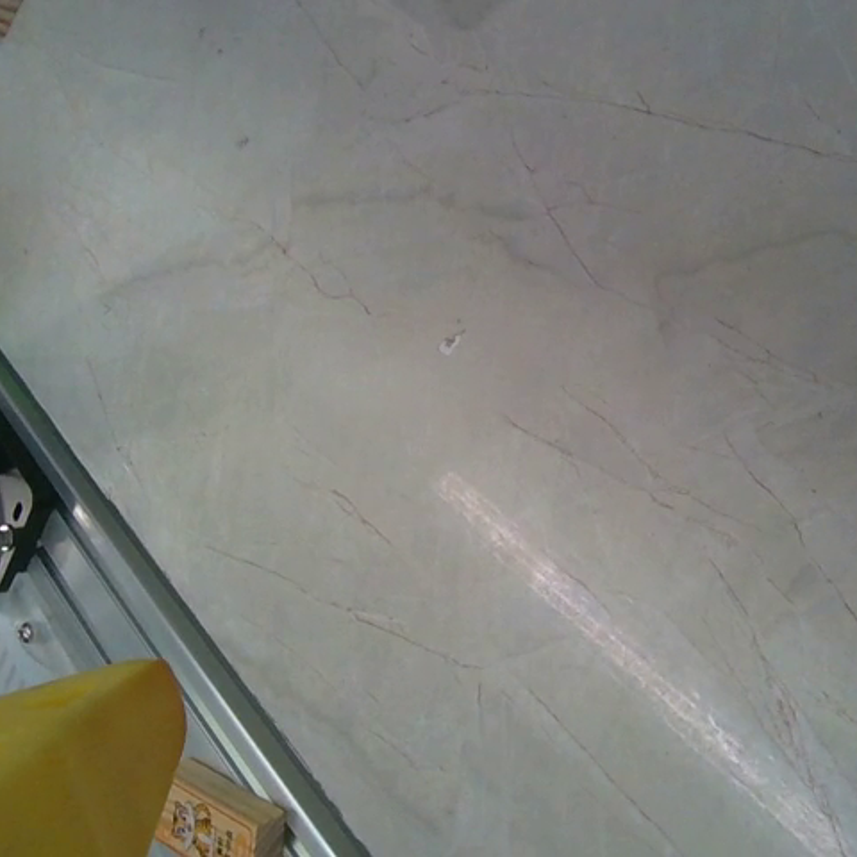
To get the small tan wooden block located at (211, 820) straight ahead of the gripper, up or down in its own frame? Down
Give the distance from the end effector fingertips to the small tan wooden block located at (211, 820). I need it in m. Approx. 0.24 meters
